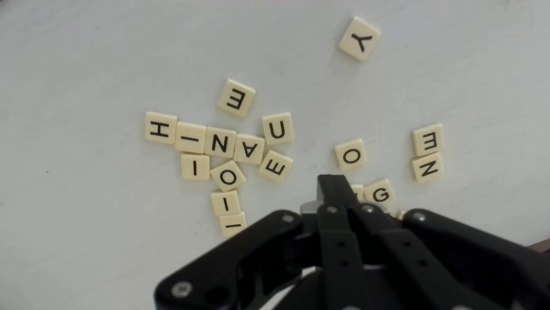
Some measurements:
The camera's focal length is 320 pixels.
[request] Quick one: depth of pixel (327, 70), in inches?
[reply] 7.4 inches.
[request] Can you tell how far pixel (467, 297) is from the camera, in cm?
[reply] 7.4 centimeters.
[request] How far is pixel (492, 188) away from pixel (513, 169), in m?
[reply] 0.019 meters.
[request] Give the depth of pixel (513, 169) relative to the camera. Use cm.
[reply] 22.4 centimeters.
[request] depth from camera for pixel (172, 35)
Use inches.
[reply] 7.0 inches.
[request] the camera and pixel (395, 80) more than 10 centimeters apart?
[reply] Yes.
